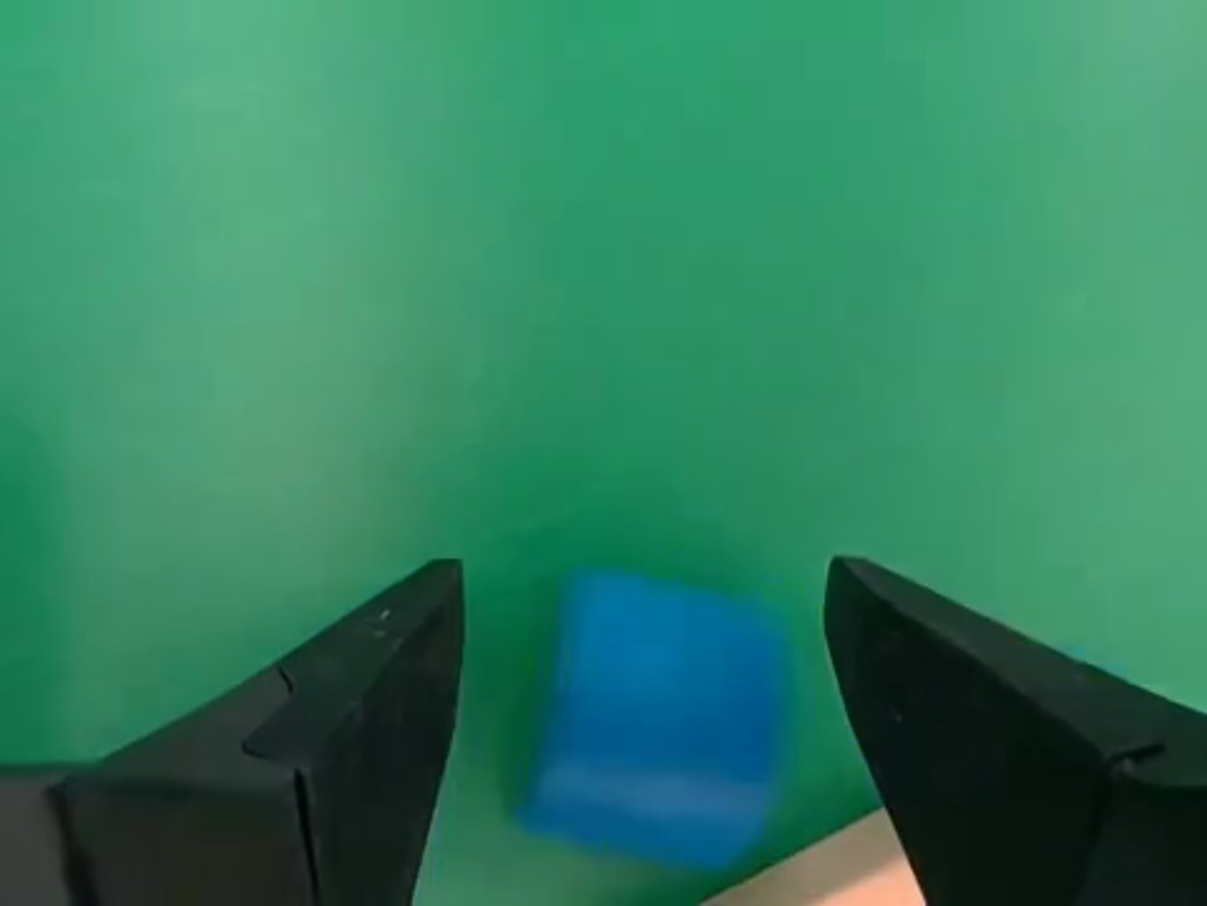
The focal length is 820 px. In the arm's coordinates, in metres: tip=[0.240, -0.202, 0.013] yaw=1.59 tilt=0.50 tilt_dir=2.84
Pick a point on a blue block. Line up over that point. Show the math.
Blue block: at (662, 718)
Going straight down, the gripper lands at: (620, 599)
Offset right in the picture ≈ 0.005 m
Offset up in the picture ≈ -0.017 m
Picture right, in the arm's axes = (cos(yaw), sin(yaw)) = (cos(1.59), sin(1.59)) = (-0.019, 1.000)
Picture up, in the arm's axes = (-sin(yaw), cos(yaw)) = (-1.000, -0.019)
Move = offset right * picture right + offset up * picture up = 0.005 * (-0.019, 1.000) + (-0.017) * (-1.000, -0.019) = (0.017, 0.005) m
Goal = tip + move = (0.240, -0.202) + (0.017, 0.005) = (0.257, -0.197) m
Distance to move = sqrt(0.017^2 + 0.005^2) = 0.018 m
Lined up before the move (within 0.02 m)? 0.018 < 0.02, so yes
